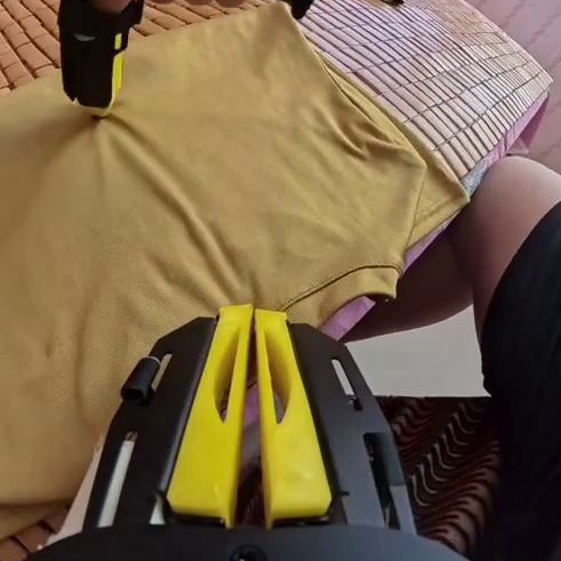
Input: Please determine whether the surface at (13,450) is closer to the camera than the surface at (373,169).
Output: Yes
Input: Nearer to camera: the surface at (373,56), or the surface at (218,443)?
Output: It looks like the surface at (218,443) is nearer.
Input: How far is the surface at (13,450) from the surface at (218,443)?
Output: Around 13.5 centimetres, point to point.
